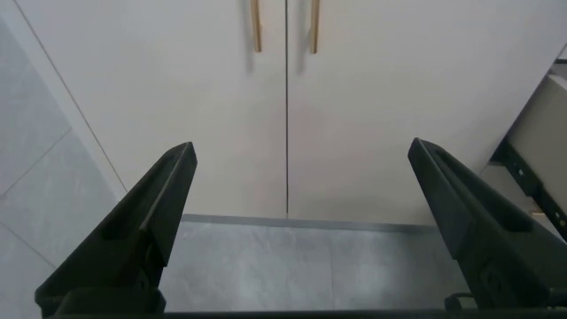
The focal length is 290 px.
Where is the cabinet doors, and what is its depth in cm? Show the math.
Location: (372, 105)
Endpoints: (289, 112), (519, 112)
Size in pixels = 519 - 289 = 230 px
Real size ~ 38.0 cm
Distance from the camera = focal length * real size / size in pixels = 290 * 38.0 / 230 = 47.9 cm
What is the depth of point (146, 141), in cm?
53.0
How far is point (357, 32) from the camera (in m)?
0.391
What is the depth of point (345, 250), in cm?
73.0
